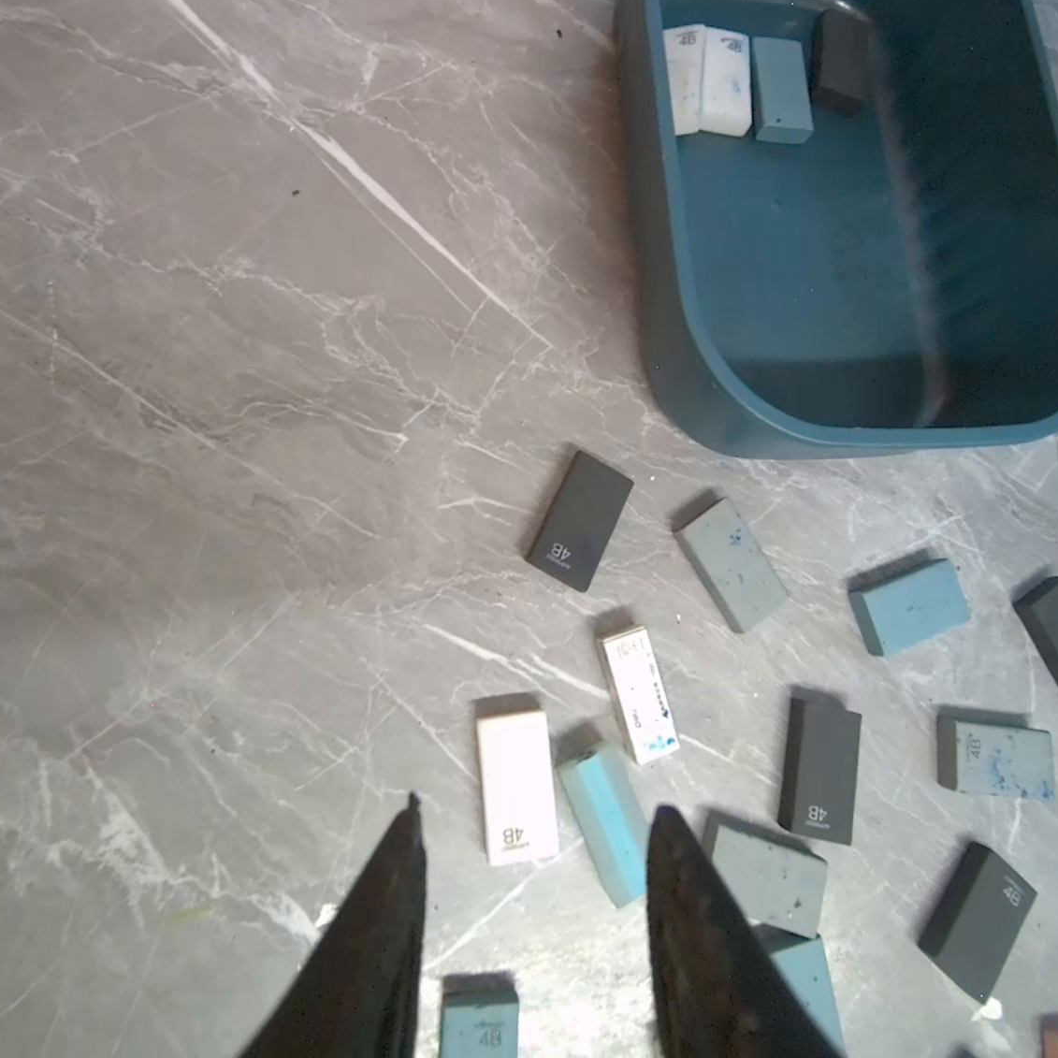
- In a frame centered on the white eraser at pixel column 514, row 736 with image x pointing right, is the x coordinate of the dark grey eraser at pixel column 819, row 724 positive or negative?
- positive
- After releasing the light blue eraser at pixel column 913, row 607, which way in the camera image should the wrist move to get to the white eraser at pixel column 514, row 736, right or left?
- left
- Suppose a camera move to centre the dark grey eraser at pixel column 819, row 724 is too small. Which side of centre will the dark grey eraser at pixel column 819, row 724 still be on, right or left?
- right
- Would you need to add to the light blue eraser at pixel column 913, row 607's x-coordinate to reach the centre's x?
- no
